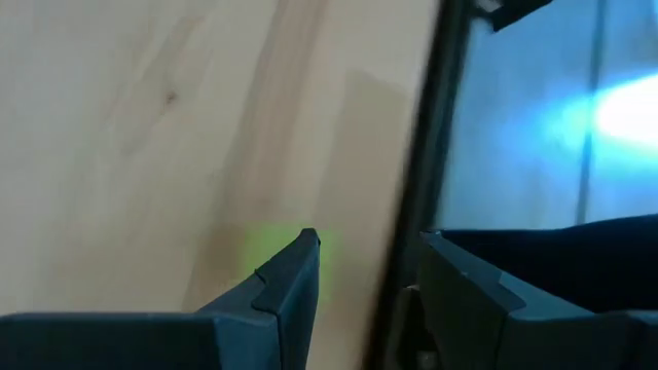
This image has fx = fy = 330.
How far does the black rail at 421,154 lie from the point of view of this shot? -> 20.2 cm
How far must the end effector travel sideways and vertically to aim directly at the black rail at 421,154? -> 4.3 cm to the right and 0.6 cm up
